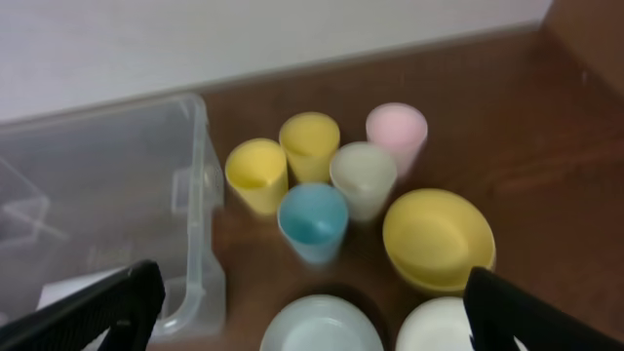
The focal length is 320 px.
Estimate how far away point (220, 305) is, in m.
0.354
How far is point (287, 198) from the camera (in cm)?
35.4
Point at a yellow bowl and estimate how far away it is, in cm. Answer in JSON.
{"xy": [439, 238], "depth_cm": 39.5}
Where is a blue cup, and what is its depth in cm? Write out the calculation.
Position in the image: (313, 213)
Edge pixels: (312, 183), (312, 263)
Span in the image = 263 - 183 = 80 px
Real span ≈ 9.6 cm
Distance from the camera = focal length · real span / span in the image = 320 · 9.6 / 80 = 38.4 cm
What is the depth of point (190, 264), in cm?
26.7
